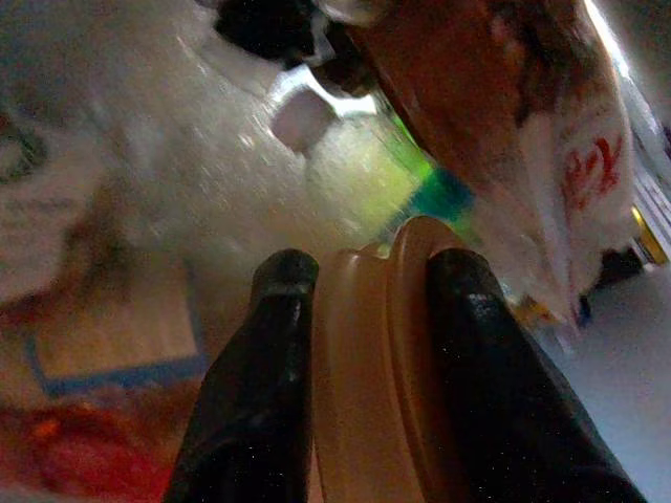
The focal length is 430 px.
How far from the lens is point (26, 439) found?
0.683ft

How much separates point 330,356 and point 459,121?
0.17m

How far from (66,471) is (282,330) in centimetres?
22.6

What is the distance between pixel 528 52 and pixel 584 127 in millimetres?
61

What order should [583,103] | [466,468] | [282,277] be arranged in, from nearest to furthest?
1. [466,468]
2. [282,277]
3. [583,103]

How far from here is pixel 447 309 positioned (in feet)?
0.25

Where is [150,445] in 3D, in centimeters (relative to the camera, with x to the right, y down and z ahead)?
(-10.8, 11.0, 24.4)

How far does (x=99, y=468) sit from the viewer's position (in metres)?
0.23

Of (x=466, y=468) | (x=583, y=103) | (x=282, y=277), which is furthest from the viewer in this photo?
(x=583, y=103)

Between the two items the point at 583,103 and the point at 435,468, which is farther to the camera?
the point at 583,103

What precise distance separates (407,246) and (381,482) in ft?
0.15

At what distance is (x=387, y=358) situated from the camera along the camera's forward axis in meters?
0.07

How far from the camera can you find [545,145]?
7.95 inches

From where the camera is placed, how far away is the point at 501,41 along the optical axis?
0.19m

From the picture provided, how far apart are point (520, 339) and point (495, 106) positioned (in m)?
0.17

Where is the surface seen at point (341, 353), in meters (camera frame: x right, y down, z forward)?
(0.000, 0.017, 0.075)

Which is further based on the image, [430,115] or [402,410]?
[430,115]

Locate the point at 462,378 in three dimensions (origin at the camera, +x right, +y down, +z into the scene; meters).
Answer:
(0.019, 0.019, 0.065)

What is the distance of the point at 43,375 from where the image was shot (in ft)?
0.68

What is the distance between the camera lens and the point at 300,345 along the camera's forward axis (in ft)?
0.23

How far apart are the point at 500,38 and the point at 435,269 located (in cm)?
14.7

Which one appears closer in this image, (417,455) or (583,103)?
(417,455)

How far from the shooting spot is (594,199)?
26.1cm
